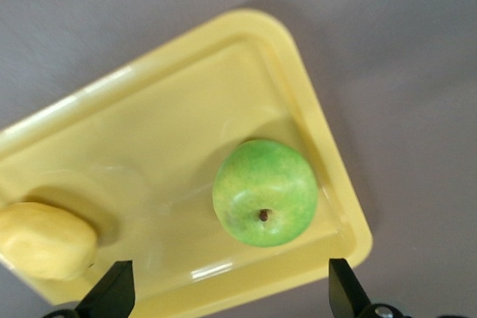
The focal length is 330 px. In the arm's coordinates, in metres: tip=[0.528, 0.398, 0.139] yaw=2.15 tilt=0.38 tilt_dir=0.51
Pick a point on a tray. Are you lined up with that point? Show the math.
Tray: at (191, 110)
Spot straight below the gripper: (239, 173)
Offset right in the image ≈ -0.041 m
Offset up in the image ≈ 0.027 m
Image right, in the arm's axes = (cos(yaw), sin(yaw)) = (cos(2.15), sin(2.15)) = (-0.547, 0.837)
Image up, in the arm's axes = (-sin(yaw), cos(yaw)) = (-0.837, -0.547)
Move = offset right × image right + offset up × image up = -0.041 × (-0.547, 0.837) + 0.027 × (-0.837, -0.547) = (0.000, -0.049) m
Target = tip + move = (0.528, 0.398) + (0.000, -0.049) = (0.528, 0.349) m
Distance to move = √(0.000² + (-0.049)²) = 0.049 m
Lined up (within 0.02 m)? 0.049 ≥ 0.02, so no
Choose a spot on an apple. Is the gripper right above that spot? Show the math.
Apple: at (265, 191)
Spot straight below the gripper: (239, 173)
Offset right in the image ≈ 0.018 m
Offset up in the image ≈ -0.008 m
Image right, in the arm's axes = (cos(yaw), sin(yaw)) = (cos(2.15), sin(2.15)) = (-0.547, 0.837)
Image up, in the arm's axes = (-sin(yaw), cos(yaw)) = (-0.837, -0.547)
Move = offset right × image right + offset up × image up = 0.018 × (-0.547, 0.837) + (-0.008) × (-0.837, -0.547) = (-0.003, 0.019) m
Target = tip + move = (0.528, 0.398) + (-0.003, 0.019) = (0.525, 0.417) m
Distance to move = √((-0.003)² + 0.019²) = 0.019 m
Lined up (within 0.02 m)? 0.019 < 0.02, so yes
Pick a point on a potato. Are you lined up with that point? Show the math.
Potato: at (42, 240)
Spot straight below the gripper: (239, 173)
Offset right in the image ≈ -0.175 m
Offset up in the image ≈ -0.078 m
Image right, in the arm's axes = (cos(yaw), sin(yaw)) = (cos(2.15), sin(2.15)) = (-0.547, 0.837)
Image up, in the arm's axes = (-sin(yaw), cos(yaw)) = (-0.837, -0.547)
Move = offset right × image right + offset up × image up = -0.175 × (-0.547, 0.837) + (-0.078) × (-0.837, -0.547) = (0.161, -0.104) m
Target = tip + move = (0.528, 0.398) + (0.161, -0.104) = (0.689, 0.294) m
Distance to move = √(0.161² + (-0.104)²) = 0.192 m
Lined up (within 0.02 m)? 0.192 ≥ 0.02, so no
